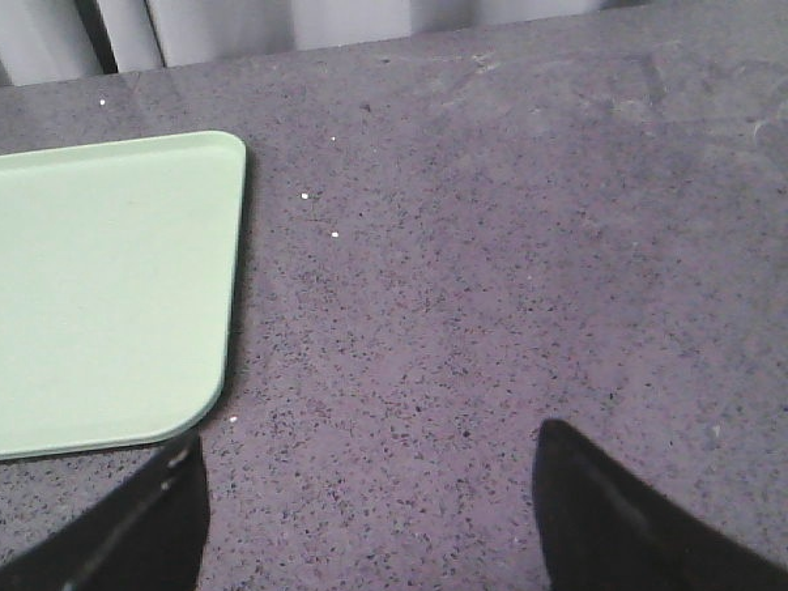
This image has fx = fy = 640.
[request] Compute the distance along the gripper's forward axis from the finger tips to the green tray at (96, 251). Answer in millimetres. Tell me briefly.
[reply] About 313 mm along the axis.
[request] How far do I shift left or right to line up with the green tray (millimetres)? Tell me briefly.
[reply] Roughly 184 mm to the left for the green tray.
